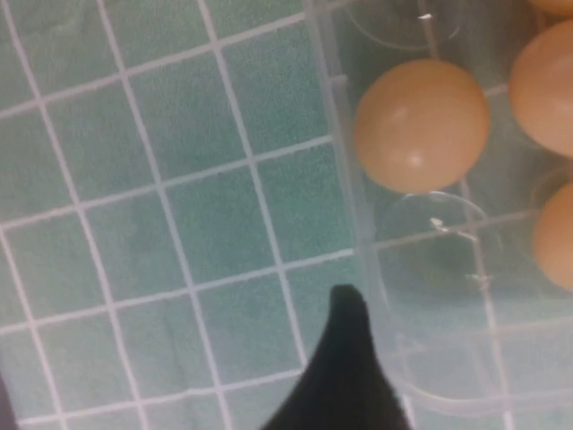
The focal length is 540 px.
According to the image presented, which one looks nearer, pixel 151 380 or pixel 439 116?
pixel 439 116

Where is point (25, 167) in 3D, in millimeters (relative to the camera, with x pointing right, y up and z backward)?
(-114, 24, -245)

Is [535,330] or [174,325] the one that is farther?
[174,325]

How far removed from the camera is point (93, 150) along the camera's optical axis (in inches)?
9.41

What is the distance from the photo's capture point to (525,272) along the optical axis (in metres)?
0.219

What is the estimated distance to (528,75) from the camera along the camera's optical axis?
0.174 metres

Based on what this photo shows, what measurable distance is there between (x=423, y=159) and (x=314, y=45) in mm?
74

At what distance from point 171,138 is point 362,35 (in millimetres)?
89

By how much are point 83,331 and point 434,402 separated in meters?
0.162

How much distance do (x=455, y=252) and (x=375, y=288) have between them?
3.6 centimetres

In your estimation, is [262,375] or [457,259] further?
[262,375]

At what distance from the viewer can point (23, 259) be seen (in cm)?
25.3

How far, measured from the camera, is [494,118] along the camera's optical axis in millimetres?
209

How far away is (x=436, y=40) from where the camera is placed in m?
0.207

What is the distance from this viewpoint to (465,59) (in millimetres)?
207

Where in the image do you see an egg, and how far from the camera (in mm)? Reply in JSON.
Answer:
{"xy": [421, 125], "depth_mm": 171}

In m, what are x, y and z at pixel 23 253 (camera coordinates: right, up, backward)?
(-0.118, -0.015, -0.253)

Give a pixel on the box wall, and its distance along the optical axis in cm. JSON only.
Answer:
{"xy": [345, 187], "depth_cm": 22.5}

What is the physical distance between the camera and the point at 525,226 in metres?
0.216
